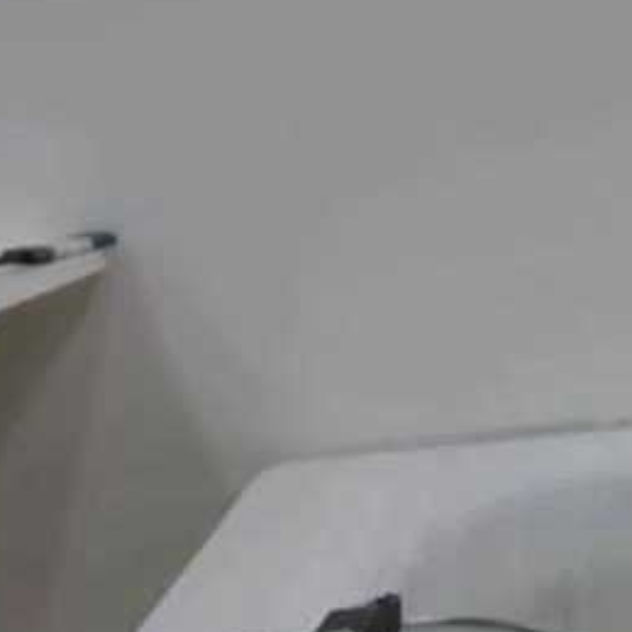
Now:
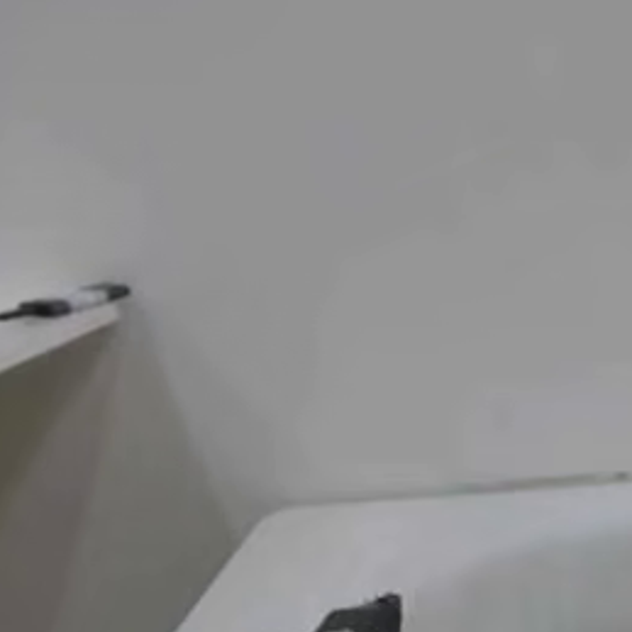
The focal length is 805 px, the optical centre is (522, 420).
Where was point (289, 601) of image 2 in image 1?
[286, 562]
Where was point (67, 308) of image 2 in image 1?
[51, 256]
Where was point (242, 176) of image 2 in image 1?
[229, 116]
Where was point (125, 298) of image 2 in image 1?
[112, 247]
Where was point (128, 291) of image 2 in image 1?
[114, 240]
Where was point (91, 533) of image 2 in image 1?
[85, 492]
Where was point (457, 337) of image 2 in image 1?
[455, 281]
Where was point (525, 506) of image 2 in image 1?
[528, 453]
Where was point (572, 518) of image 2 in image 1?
[576, 464]
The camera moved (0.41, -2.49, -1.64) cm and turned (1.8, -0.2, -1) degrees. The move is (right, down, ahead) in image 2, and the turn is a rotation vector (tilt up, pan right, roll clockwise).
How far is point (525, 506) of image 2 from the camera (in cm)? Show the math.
Match in image 1: (528, 453)
Lens distortion: small
With the camera's turn undone = (528, 453) rotated by (-1.8, 0.2, 1) degrees = (530, 478)
Disparity in y = 478 - 506 = -28 px
Pixels from centre = 478 - 420 = 58 px
Depth = (focal length * move down - pixels from centre * move ahead) / disparity = (805 * (-2.49) - 58 * (-1.64)) / (-28) = (-2004.45 - (-95.12)) / (-28) = -1909.33 / (-28) = 68.2 cm
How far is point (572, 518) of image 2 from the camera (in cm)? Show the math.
Match in image 1: (576, 464)
Lens distortion: small
With the camera's turn undone = (576, 464) rotated by (-1.8, 0.2, 1) degrees = (578, 490)
Disparity in y = 490 - 518 = -28 px
Pixels from centre = 490 - 420 = 70 px
Depth = (focal length * move down - pixels from centre * move ahead) / disparity = (805 * (-2.49) - 70 * (-1.64)) / (-28) = (-2004.45 - (-114.8)) / (-28) = -1889.65 / (-28) = 67.5 cm
